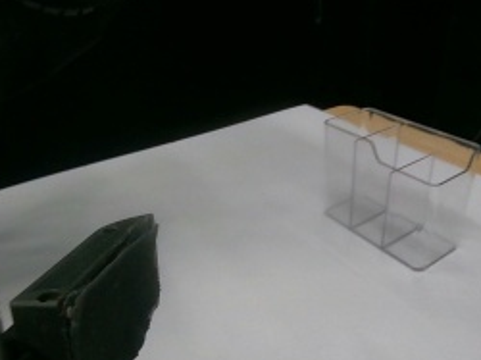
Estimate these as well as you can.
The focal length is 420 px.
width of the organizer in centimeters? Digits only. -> 13.4
